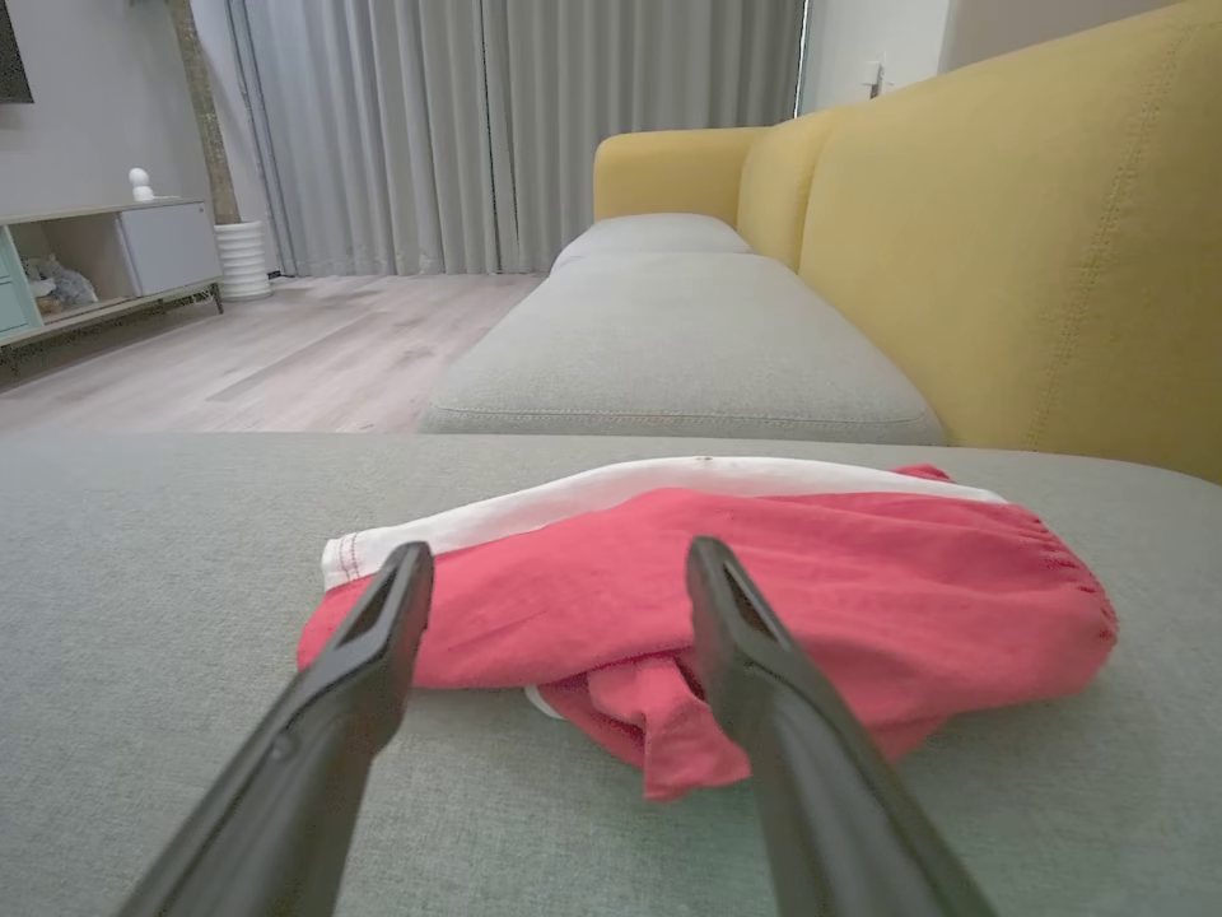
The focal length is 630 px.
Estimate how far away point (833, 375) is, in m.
0.66
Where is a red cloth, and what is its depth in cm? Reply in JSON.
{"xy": [942, 606], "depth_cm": 18.8}
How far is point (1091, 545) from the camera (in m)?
0.31
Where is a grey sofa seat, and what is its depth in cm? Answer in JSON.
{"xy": [9, 679], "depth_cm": 25.4}
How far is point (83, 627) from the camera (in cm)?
28.0
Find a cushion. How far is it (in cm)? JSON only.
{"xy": [666, 345], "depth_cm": 72.4}
